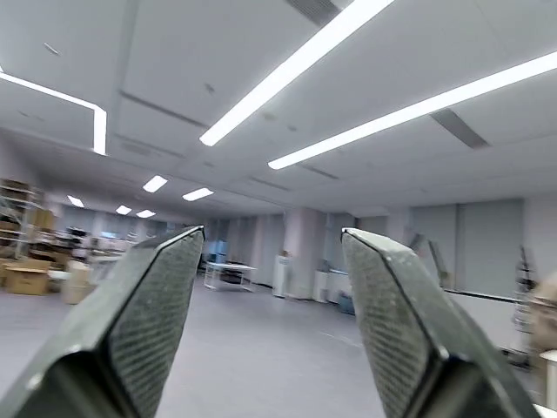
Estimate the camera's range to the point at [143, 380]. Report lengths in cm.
I'd say 6 cm.
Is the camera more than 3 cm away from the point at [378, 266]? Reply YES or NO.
YES
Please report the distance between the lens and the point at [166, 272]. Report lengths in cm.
Looks like 7 cm.
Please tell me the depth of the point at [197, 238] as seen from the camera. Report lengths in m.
Estimated at 0.10 m.
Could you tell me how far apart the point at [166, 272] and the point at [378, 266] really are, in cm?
6 cm or so.
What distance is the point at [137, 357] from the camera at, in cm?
Somewhere near 6 cm.
